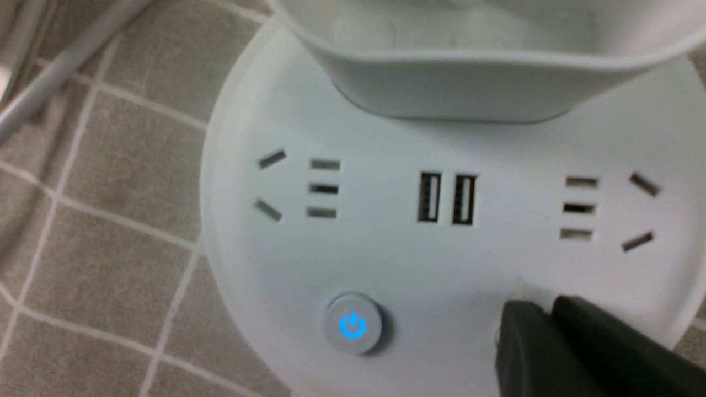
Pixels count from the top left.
| nearer item, point x=387, y=343 vs point x=112, y=246 | point x=387, y=343 |
| farther from viewpoint point x=619, y=128 vs point x=107, y=172 | point x=107, y=172 |
| point x=459, y=180 depth from viewpoint (cm) | 13 |
| d(point x=650, y=197, point x=459, y=180) (cm) | 5 |
| point x=475, y=138–point x=107, y=172 distance (cm) | 11 |
| point x=475, y=138 distance to camera (cm) | 13 |
| camera-to-point x=650, y=197 distance (cm) | 12 |
